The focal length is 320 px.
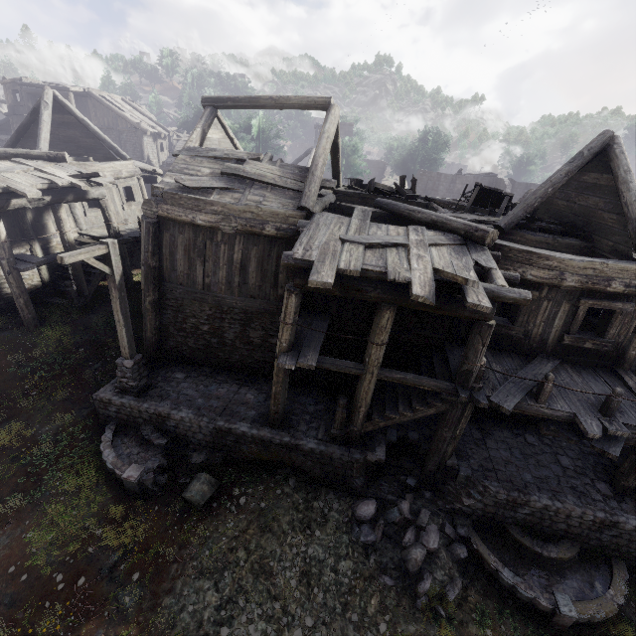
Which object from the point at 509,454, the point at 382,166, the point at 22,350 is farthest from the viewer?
the point at 382,166

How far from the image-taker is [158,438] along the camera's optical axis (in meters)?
9.37

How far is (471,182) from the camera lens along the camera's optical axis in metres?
44.0

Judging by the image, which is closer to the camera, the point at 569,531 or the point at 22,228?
the point at 569,531

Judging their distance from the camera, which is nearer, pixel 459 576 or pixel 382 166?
pixel 459 576

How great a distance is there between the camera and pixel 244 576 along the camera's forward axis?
7.52 meters

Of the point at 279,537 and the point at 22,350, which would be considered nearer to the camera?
the point at 279,537

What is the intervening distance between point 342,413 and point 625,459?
7.48 metres

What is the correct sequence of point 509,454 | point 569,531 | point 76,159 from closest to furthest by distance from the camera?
point 569,531
point 509,454
point 76,159

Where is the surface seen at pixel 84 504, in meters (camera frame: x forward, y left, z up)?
(8.40, 6.15, -4.92)

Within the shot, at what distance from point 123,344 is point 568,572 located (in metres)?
13.3

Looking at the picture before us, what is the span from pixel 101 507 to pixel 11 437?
4.00 meters

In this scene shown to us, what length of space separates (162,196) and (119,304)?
3492mm

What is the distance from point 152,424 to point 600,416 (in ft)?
39.6

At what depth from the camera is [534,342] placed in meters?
9.42

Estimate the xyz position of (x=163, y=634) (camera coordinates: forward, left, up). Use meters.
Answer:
(6.66, 3.23, -6.63)

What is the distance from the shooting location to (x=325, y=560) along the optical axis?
311 inches

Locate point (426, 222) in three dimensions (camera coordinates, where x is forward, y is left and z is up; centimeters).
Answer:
(938, -321, 283)

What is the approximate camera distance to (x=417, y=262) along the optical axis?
273 inches

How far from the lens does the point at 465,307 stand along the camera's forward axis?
7.03 metres

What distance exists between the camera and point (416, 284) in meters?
6.28

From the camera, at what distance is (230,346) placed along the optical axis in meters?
11.2

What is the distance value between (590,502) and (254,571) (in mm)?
8650
